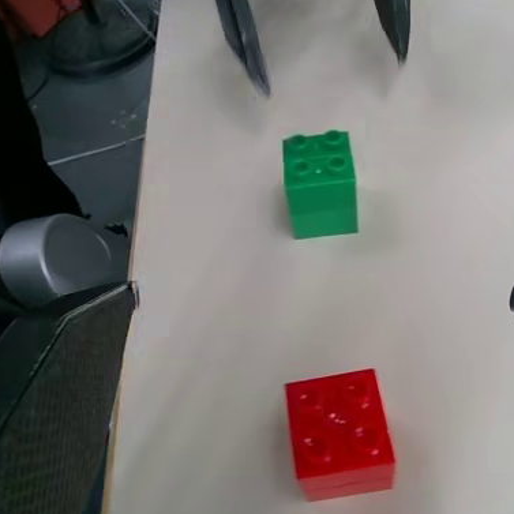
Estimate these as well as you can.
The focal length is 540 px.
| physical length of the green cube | 1.8 inches |
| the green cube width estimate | 1.2 inches |
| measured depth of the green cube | 9.3 inches |
